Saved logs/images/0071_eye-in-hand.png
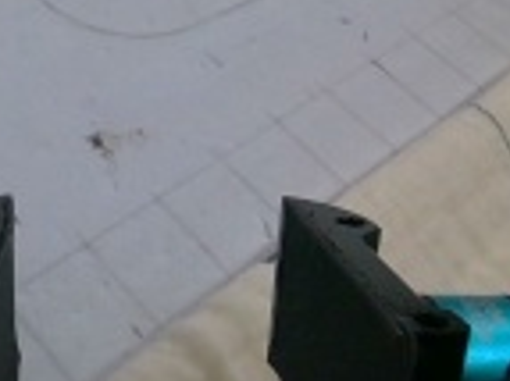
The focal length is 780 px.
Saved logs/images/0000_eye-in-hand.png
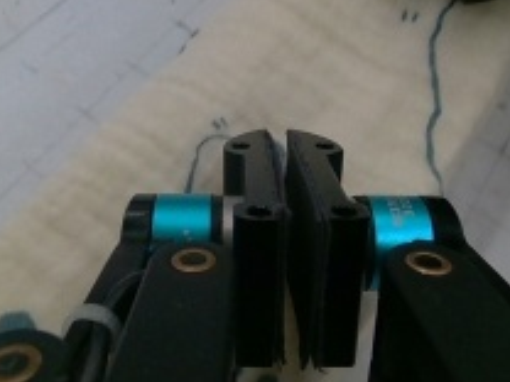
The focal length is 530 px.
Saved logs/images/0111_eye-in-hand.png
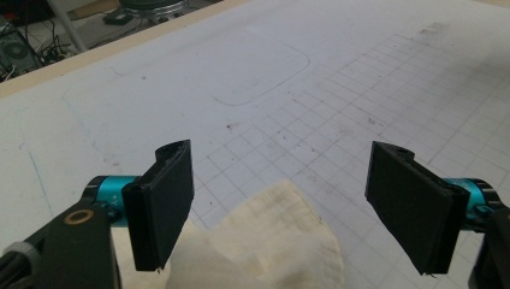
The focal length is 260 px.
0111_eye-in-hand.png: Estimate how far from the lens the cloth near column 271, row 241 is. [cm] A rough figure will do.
about 19cm
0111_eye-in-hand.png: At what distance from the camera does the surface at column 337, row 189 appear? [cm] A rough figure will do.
about 22cm
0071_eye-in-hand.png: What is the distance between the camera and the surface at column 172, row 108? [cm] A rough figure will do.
about 17cm
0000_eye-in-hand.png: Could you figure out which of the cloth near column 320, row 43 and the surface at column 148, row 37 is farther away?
the surface at column 148, row 37
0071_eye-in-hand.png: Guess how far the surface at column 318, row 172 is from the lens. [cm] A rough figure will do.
about 18cm
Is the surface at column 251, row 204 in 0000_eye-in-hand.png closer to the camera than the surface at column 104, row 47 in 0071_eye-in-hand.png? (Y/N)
Y
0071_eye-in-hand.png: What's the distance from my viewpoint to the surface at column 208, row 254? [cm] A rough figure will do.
about 15cm
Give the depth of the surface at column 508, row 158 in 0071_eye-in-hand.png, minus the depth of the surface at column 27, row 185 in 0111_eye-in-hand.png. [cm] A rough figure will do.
-3cm
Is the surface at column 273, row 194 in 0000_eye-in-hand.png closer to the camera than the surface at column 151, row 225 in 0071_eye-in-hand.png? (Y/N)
Y
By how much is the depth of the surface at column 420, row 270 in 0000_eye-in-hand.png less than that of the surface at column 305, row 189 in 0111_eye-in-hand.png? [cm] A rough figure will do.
15cm
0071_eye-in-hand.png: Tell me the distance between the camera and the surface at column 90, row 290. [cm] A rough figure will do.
about 14cm
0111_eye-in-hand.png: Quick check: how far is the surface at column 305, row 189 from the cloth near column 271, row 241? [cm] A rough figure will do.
about 5cm
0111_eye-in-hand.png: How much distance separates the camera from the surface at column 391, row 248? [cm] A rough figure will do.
about 18cm
